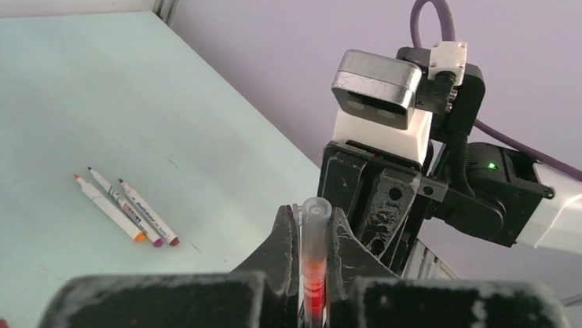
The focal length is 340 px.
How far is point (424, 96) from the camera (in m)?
0.175
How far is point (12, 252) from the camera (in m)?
0.326
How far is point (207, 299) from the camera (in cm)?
3.3
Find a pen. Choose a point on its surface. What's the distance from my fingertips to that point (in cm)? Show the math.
Where the fingertips would meet: pixel (314, 214), depth ≈ 14.9 cm
Pen: pixel (113, 193), depth ≈ 41.0 cm
Forward = object depth - fingertip depth = 41.0 - 14.9 = 26.1 cm
Right of the fingertips ≈ -25.0 cm
Down from the fingertips ≈ 0.6 cm
Straight-line distance = √(forward² + right² + down²) = √(26.1² + (-25.0)² + 0.6²) = 36.1 cm
